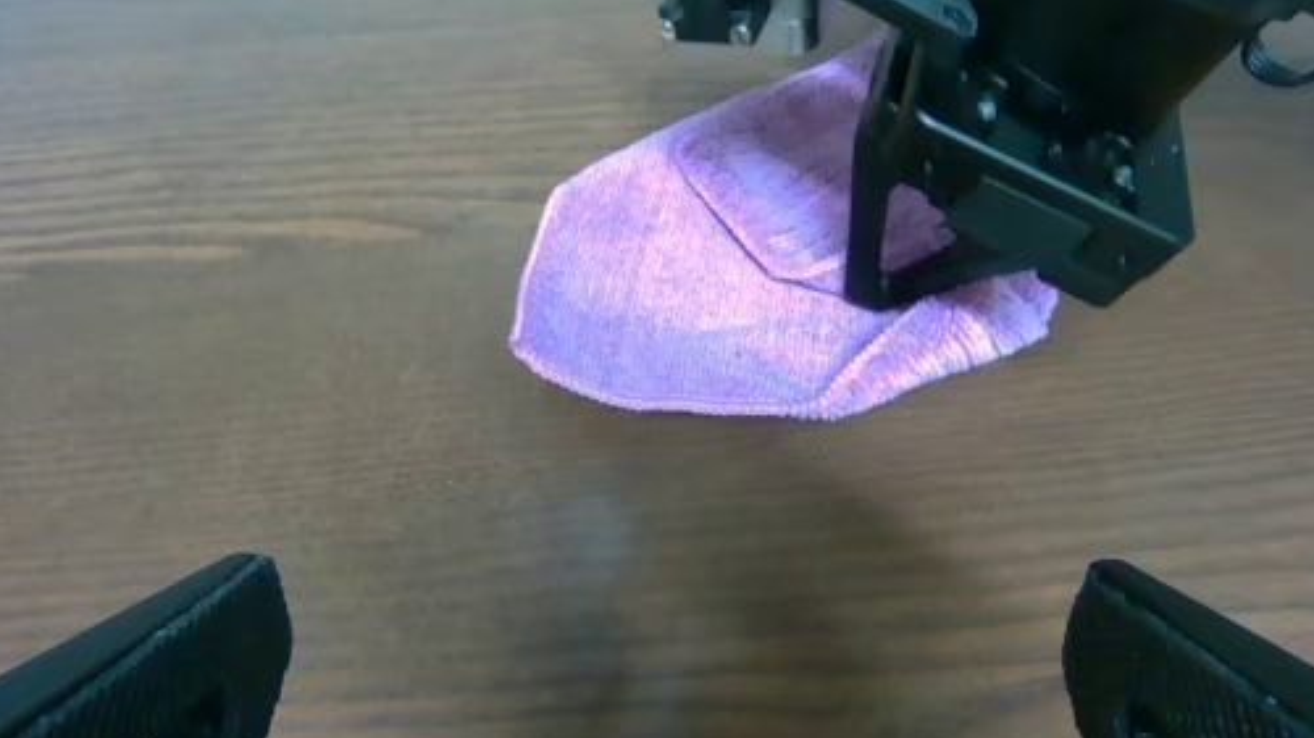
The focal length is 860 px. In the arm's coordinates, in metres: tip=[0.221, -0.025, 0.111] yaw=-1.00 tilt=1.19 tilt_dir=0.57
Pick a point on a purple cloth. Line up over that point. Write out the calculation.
Purple cloth: at (681, 311)
Where the gripper would land: below the image
Error right in the image ≈ 0.004 m
Error up in the image ≈ 0.147 m
Image right, in the arm's axes = (cos(yaw), sin(yaw)) = (cos(-1.00), sin(-1.00)) = (0.540, -0.841)
Image up, in the arm's axes = (-sin(yaw), cos(yaw)) = (0.841, 0.540)
Move = error right × image right + error up × image up = 0.004 × (0.540, -0.841) + 0.147 × (0.841, 0.540) = (0.126, 0.076) m
New position = tip + move = (0.221, -0.025) + (0.126, 0.076) = (0.347, 0.051) m
Length of the move = √(0.126² + 0.076²) = 0.147 m
Lined up to begin with (within 0.02 m)? 0.147 ≥ 0.02, so no
